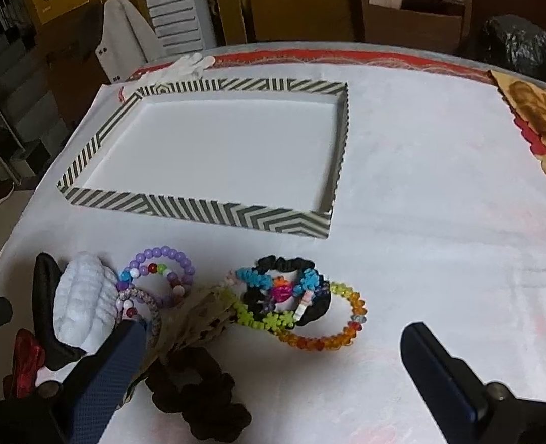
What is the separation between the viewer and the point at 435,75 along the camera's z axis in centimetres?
45.3

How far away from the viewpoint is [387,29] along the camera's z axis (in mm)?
760

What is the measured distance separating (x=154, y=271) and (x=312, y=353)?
0.15 metres

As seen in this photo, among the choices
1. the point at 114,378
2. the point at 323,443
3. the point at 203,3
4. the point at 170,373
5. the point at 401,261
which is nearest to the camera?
the point at 114,378

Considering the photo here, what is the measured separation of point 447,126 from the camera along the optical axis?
0.36 metres

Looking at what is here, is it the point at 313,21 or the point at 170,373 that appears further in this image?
the point at 313,21

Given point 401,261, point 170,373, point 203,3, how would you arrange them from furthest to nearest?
1. point 203,3
2. point 401,261
3. point 170,373

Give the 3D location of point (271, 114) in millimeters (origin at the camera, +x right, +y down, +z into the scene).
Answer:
(-2, -142, 393)

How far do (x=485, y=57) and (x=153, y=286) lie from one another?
0.97 meters

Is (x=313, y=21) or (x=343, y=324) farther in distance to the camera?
(x=313, y=21)

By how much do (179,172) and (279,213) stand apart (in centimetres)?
15.4

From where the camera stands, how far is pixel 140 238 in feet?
0.96

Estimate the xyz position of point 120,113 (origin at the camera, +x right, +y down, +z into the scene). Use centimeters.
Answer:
(-23.0, -16.7, 40.7)

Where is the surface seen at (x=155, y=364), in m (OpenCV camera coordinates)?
(-0.082, 0.098, 0.187)

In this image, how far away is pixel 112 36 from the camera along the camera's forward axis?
0.81m

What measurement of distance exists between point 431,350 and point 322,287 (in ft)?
0.49

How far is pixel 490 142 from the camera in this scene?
0.34m

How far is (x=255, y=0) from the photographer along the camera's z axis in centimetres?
82.9

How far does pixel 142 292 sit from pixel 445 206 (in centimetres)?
29.8

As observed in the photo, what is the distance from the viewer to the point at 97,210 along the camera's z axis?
0.33m

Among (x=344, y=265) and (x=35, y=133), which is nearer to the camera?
(x=344, y=265)

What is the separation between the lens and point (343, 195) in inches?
11.84

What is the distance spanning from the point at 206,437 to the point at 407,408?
0.470 feet
